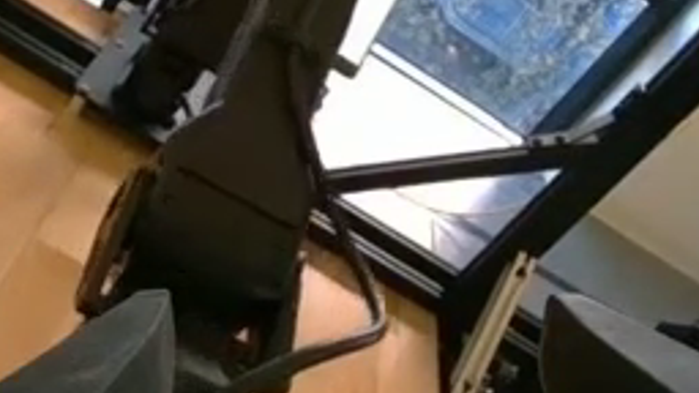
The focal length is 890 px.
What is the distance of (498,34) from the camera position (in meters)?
3.59

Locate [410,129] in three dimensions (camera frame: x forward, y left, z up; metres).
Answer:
(3.214, -0.211, 0.243)

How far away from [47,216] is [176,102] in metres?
0.18

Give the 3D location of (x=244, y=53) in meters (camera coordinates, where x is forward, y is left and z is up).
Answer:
(0.386, 0.047, 0.063)

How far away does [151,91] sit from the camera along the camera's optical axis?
78.2 cm

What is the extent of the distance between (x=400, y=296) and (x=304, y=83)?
0.51 meters

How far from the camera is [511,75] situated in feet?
12.03

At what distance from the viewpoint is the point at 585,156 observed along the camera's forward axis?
0.79m

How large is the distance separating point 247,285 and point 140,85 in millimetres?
480

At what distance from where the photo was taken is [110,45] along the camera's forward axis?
813 mm

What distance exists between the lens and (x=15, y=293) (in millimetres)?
580

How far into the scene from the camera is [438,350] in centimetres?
85.0

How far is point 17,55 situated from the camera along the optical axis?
0.77m

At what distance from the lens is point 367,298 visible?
79.2 centimetres

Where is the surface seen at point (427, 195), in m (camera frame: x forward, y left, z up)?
(0.962, -0.081, 0.002)

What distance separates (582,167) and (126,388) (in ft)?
2.45
